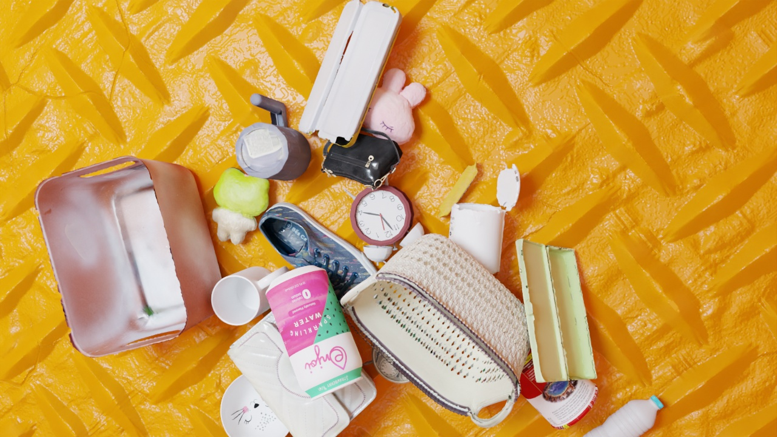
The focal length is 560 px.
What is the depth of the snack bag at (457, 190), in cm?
83.0
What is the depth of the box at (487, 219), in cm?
80.1
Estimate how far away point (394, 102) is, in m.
0.798
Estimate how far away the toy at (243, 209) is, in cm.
86.7
